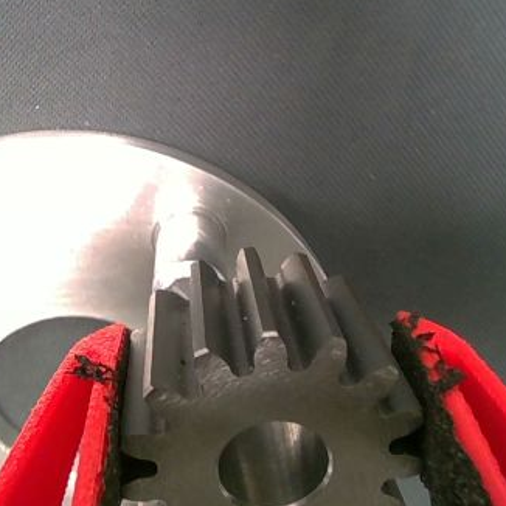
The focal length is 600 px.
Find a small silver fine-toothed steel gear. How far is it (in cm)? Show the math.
Location: (269, 396)
Endpoints: (126, 403), (416, 403)
Size in pixels = 416 − 126 = 290 px
Physical size ≈ 3.8 cm
Distance = focal length × physical size / size in pixels = 600 × 3.8 / 290 = 7.9 cm
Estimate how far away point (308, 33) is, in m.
0.128
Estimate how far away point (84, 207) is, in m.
0.134
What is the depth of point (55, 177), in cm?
13.1
